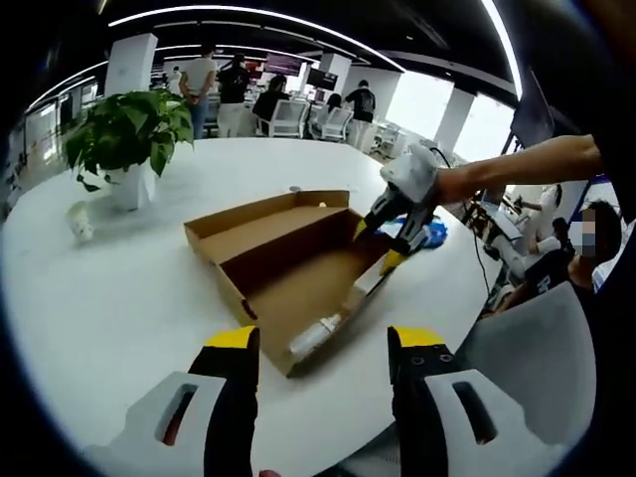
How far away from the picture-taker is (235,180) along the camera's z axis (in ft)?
1.92

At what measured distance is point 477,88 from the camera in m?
3.03

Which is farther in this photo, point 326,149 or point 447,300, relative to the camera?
point 326,149

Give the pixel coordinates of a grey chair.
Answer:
[537,348]

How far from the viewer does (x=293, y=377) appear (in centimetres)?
23.6

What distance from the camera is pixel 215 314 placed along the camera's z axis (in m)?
0.27

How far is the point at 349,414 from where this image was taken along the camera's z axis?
0.21 metres

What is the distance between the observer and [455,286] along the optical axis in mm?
471

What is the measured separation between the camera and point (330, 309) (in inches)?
13.22

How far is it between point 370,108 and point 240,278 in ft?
11.95

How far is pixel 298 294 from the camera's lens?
343 millimetres

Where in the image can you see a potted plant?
(130, 139)

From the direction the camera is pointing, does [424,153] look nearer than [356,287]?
Yes

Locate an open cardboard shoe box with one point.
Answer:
[298,288]

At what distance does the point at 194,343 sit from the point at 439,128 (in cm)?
563.5

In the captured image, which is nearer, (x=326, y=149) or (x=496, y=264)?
(x=496, y=264)

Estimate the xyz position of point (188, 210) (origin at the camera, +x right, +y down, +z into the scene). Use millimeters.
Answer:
(-332, -65, 427)

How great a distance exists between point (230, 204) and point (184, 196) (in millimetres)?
142

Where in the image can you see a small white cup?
(79, 222)

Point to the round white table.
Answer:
[119, 298]

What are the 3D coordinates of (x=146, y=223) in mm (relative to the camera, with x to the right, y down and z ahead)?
(-413, -32, 353)

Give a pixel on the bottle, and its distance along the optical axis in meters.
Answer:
(316, 335), 0.266 meters

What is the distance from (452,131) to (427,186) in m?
5.26
